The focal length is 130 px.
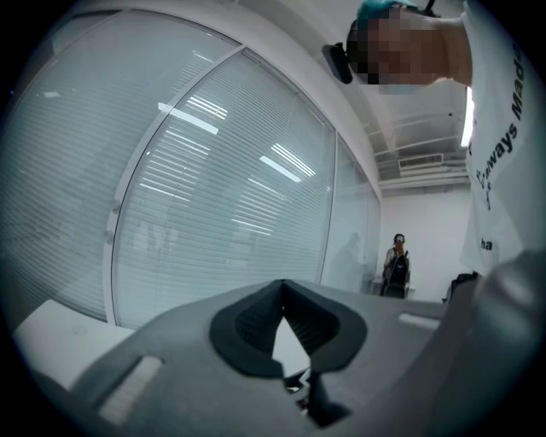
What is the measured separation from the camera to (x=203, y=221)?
18.14 inches

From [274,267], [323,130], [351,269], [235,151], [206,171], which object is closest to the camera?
[206,171]

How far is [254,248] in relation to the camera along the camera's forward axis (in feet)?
1.973

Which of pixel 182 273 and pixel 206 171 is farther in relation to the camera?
pixel 206 171

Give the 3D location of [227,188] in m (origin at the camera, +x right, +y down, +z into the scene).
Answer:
(-0.205, -0.128, 0.523)

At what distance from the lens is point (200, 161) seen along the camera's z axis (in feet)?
1.467

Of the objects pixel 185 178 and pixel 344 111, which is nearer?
pixel 185 178

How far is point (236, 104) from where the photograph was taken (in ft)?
1.741

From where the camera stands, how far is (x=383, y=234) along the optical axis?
2463 mm

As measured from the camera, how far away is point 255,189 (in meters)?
0.611

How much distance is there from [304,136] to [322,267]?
103.2 centimetres

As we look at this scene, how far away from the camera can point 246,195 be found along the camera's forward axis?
22.93 inches

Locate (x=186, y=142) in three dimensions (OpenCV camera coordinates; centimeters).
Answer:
(-35.1, -30.1, 40.6)

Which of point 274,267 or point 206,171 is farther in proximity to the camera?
point 274,267

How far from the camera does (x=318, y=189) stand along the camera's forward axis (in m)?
0.935

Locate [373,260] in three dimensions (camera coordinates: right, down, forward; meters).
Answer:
(1.916, 0.834, 2.100)

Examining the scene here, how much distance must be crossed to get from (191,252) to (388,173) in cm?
413.3

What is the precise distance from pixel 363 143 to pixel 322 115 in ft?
4.567

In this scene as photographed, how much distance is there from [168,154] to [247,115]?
1.480 feet

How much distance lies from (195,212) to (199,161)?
0.205 m

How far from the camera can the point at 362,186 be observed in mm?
1631

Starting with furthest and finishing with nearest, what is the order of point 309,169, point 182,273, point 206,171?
point 309,169 > point 206,171 > point 182,273

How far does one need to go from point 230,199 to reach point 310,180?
587mm
